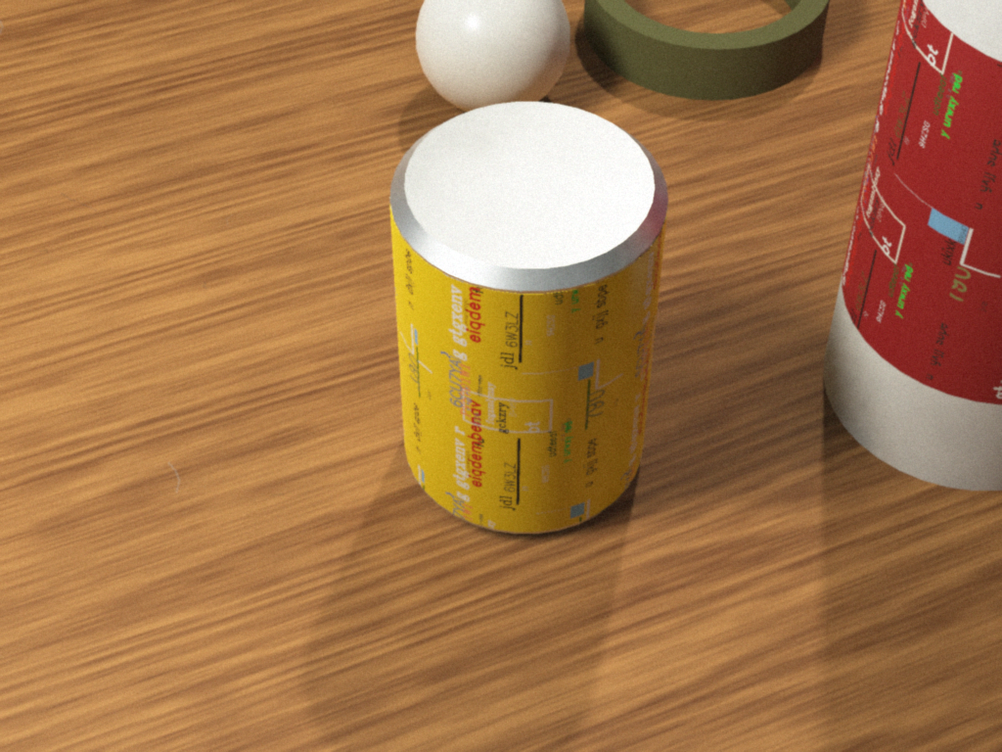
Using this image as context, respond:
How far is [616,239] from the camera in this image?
0.432 metres

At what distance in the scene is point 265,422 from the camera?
535mm

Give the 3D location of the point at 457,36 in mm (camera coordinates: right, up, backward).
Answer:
(-15, 120, -596)

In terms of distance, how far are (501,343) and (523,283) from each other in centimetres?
2.2

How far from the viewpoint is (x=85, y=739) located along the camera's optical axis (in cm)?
45.9

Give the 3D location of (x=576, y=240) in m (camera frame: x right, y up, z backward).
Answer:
(0.019, 0.035, -0.432)

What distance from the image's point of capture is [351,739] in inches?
18.10

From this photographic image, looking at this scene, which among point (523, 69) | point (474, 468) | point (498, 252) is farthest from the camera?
point (523, 69)

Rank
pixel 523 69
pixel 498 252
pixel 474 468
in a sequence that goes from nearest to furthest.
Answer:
pixel 498 252 → pixel 474 468 → pixel 523 69

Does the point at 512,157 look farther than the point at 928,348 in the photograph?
No

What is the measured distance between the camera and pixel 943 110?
43.1cm

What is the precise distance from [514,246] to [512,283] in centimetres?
1.1

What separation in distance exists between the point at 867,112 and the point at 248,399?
10.35 inches

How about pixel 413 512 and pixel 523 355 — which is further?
pixel 413 512

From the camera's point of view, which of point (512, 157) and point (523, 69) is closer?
point (512, 157)

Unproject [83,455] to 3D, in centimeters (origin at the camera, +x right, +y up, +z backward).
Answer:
(-13.0, -2.5, -52.6)

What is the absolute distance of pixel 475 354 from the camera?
0.447 metres

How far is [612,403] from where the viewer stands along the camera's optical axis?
470 mm

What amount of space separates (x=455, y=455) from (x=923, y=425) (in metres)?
0.141

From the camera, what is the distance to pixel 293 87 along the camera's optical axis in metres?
0.647

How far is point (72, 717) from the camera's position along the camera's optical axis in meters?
0.464

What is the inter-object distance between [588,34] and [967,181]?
10.10 inches

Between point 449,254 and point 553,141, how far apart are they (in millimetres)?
51
